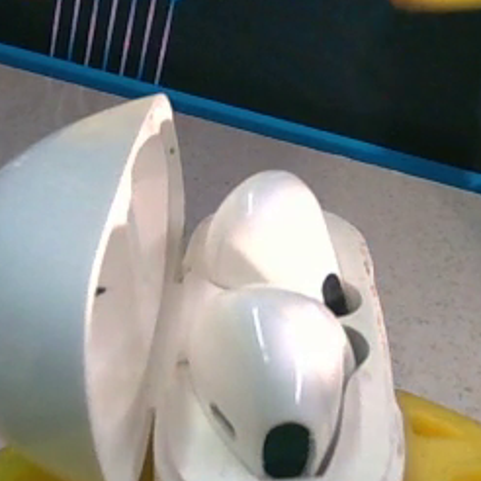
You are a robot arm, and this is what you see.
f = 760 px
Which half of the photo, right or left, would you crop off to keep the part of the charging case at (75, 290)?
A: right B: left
A

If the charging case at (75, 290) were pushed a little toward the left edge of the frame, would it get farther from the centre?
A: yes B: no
A

